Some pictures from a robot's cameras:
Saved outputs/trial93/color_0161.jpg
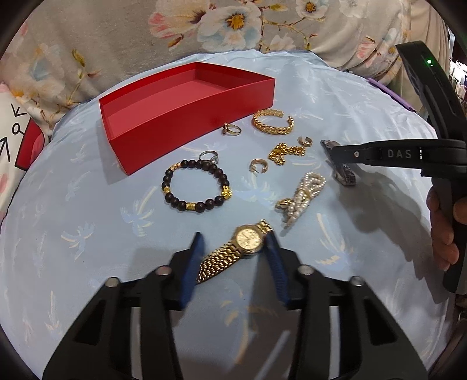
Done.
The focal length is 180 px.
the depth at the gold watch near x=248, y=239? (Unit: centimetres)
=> 12.1
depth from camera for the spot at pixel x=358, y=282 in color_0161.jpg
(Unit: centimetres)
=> 6.0
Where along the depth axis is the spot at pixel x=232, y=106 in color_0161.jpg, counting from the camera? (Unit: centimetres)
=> 21.5
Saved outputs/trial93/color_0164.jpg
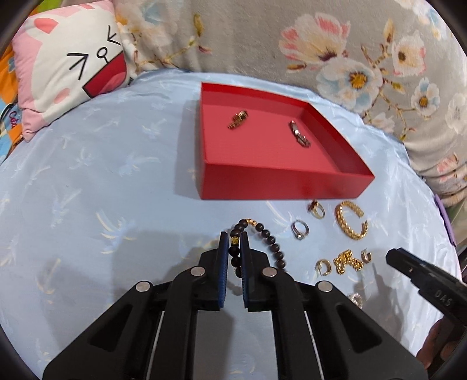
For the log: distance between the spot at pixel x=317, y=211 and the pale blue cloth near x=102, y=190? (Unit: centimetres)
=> 24.8
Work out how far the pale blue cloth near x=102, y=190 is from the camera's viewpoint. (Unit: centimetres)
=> 15.5
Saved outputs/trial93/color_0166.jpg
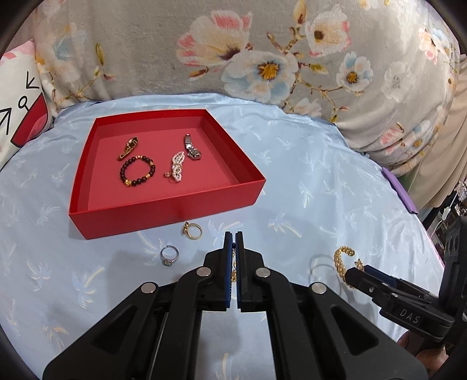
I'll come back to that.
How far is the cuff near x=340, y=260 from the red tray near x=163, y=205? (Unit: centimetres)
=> 20.3
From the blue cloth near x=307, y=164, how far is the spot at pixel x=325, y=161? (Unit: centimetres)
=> 10.1
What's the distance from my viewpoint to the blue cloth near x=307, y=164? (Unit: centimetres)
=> 37.3
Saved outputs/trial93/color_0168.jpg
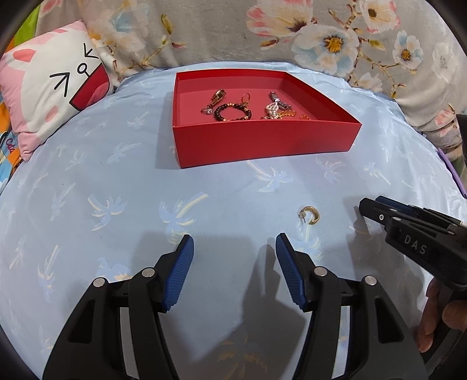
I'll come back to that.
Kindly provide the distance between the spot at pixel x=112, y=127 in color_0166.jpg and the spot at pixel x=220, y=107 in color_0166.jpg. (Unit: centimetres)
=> 26.9
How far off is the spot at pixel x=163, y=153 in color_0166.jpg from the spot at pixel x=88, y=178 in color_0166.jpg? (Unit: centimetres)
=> 14.1
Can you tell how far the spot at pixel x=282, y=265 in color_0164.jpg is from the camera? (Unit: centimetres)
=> 14.3
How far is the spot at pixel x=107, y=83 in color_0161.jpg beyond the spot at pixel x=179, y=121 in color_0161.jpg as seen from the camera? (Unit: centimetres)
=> 17.9
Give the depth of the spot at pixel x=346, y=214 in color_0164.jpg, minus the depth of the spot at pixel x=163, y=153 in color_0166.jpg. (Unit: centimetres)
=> -8.9
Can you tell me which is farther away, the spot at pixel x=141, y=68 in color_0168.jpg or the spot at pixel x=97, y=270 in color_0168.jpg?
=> spot at pixel x=141, y=68 in color_0168.jpg
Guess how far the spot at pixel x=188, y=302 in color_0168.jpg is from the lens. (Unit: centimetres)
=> 9.9
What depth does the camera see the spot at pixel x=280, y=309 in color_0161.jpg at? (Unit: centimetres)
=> 9.4
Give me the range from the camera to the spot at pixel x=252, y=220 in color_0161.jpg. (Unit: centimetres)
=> 13.8
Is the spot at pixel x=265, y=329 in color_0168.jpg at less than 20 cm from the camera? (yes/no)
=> yes
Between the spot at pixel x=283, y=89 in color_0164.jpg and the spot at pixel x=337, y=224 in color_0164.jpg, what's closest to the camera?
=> spot at pixel x=337, y=224 in color_0164.jpg
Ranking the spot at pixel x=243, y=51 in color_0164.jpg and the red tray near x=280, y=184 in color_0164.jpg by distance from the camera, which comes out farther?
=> spot at pixel x=243, y=51 in color_0164.jpg
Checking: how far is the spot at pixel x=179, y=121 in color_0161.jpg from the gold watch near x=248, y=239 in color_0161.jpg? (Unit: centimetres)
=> 14.1
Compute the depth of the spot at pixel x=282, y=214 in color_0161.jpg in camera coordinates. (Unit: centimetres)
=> 14.1
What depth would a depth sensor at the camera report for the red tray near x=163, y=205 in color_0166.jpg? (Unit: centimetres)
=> 17.7
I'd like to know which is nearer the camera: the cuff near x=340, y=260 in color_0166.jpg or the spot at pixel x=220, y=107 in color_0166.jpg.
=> cuff near x=340, y=260 in color_0166.jpg
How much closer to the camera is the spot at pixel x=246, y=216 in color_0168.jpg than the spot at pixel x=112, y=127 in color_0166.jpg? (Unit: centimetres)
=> 13.8
